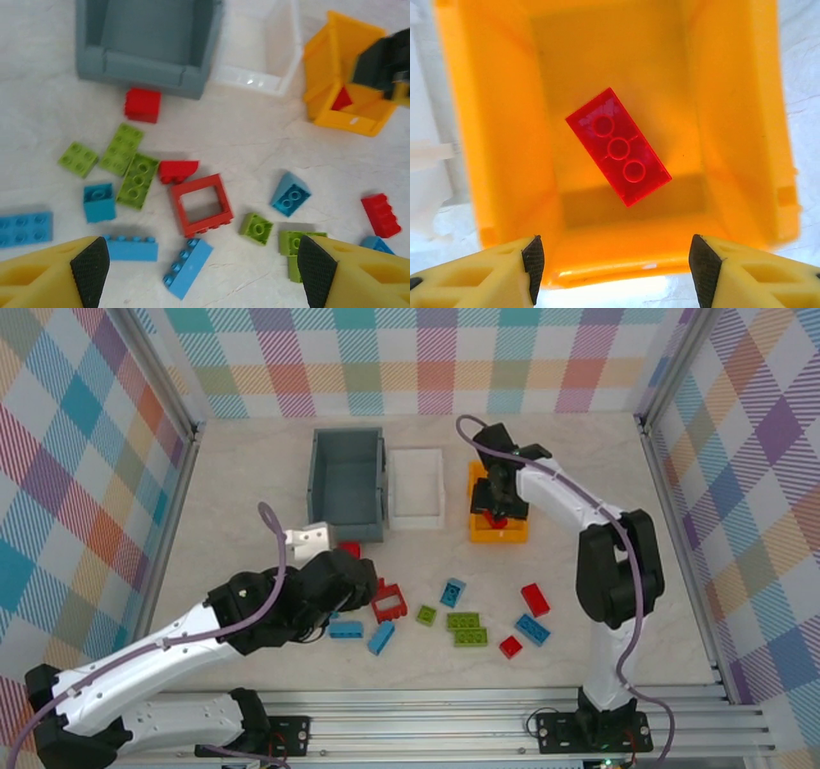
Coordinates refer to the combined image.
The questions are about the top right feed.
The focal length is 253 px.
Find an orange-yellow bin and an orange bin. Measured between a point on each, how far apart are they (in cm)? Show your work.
Orange-yellow bin: pixel (730, 128), depth ≈ 11.5 cm
Orange bin: pixel (500, 128), depth ≈ 10.3 cm
Difference in the image plane ≈ 10.1 cm
Depth difference = 11.5 - 10.3 = 1.2 cm
Total distance = sqrt(difference in the image plane^2 + depth difference^2) = sqrt(10.1^2 + 1.2^2) = 10.2 cm
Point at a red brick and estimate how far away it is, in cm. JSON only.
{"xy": [617, 147], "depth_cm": 13.6}
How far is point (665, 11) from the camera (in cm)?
15.6
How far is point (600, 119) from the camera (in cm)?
13.4
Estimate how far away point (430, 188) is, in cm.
15.0
